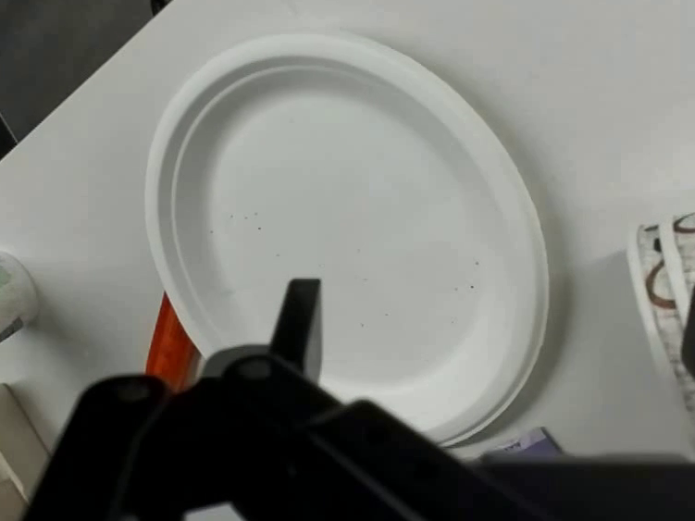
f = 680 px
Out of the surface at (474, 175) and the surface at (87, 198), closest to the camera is the surface at (474, 175).
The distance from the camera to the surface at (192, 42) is 35.9 cm.
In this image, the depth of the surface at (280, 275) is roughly 38.2 cm.
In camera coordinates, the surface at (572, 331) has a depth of 30.6 cm.
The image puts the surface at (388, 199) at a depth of 32.8 cm.
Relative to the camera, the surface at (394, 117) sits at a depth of 30.9 cm.
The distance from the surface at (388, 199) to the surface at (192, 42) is 13.7 cm.
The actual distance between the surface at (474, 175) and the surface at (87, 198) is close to 27.0 cm.
